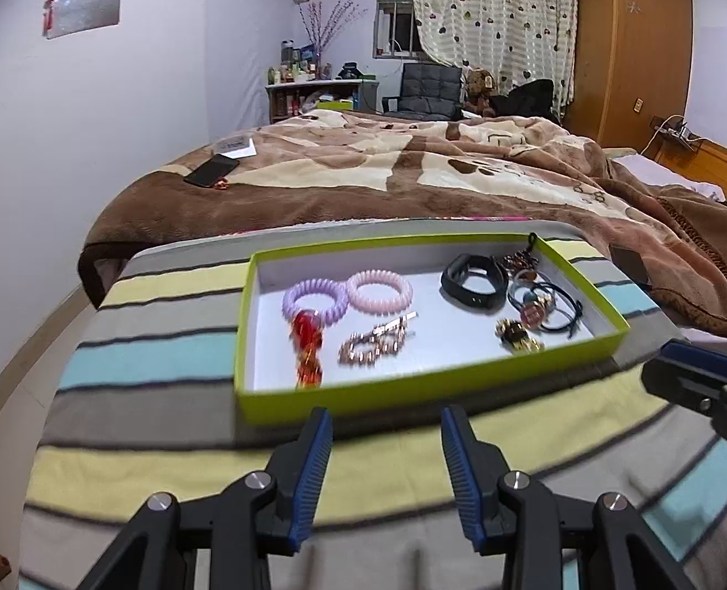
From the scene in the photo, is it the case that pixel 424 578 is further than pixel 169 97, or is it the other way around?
pixel 169 97

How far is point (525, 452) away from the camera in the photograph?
162 millimetres

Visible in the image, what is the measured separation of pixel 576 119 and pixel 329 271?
2.40 m

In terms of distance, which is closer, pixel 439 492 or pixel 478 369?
pixel 439 492

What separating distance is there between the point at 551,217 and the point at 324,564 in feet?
2.27

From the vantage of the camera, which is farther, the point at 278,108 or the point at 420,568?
the point at 278,108

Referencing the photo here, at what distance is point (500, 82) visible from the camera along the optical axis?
201.8cm

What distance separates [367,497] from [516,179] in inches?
31.85

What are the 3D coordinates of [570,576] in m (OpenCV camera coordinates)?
(0.101, 0.137, 0.100)

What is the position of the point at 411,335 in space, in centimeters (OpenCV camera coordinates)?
(3.4, 2.9, 24.1)

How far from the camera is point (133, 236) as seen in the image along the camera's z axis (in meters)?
0.58

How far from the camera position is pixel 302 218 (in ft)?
1.81

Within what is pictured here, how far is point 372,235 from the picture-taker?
0.36 metres

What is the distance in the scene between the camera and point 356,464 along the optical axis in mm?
162

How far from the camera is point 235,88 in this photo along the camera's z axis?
5.914 feet

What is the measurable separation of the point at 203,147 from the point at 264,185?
35.1cm

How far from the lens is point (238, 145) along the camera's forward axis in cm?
85.3

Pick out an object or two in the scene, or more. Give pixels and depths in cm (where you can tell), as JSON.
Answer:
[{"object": "black wristband", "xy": [473, 282]}, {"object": "striped blanket", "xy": [168, 444], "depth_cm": 16.4}]
